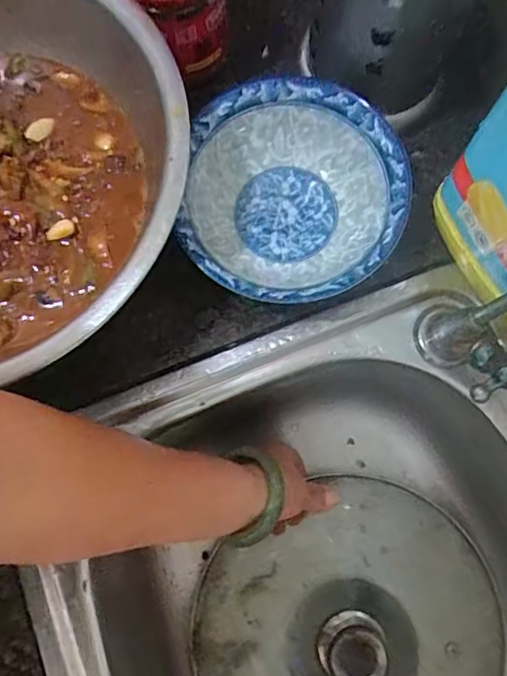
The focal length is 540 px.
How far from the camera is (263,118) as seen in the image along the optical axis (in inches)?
14.50

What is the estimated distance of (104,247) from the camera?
362 millimetres

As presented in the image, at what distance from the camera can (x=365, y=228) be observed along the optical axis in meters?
0.36

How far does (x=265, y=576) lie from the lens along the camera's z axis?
1.561 feet

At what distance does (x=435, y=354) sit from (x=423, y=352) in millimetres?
10

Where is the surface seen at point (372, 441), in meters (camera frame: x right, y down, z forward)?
(0.108, 0.095, 0.490)

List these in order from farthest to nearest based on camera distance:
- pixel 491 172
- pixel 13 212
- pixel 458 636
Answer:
1. pixel 458 636
2. pixel 13 212
3. pixel 491 172

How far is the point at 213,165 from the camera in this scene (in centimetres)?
37.2

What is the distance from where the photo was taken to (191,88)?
1.361 ft

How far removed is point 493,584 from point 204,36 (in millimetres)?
489

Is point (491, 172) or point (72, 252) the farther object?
point (72, 252)

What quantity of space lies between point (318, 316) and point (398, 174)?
10.5 cm

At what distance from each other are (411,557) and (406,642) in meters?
0.07

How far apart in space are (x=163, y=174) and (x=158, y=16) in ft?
0.39

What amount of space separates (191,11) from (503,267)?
25.4 cm

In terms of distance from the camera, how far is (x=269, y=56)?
41.4 centimetres

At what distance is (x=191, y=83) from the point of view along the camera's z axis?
0.41 meters

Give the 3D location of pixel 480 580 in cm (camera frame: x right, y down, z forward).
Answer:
(19.5, 20.8, 46.3)

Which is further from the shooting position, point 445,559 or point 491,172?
point 445,559

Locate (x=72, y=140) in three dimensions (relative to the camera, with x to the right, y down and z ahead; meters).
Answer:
(-0.126, -0.137, 0.375)

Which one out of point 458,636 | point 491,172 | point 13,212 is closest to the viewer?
point 491,172

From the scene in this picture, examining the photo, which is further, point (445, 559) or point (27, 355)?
point (445, 559)

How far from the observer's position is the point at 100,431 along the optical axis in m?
0.28
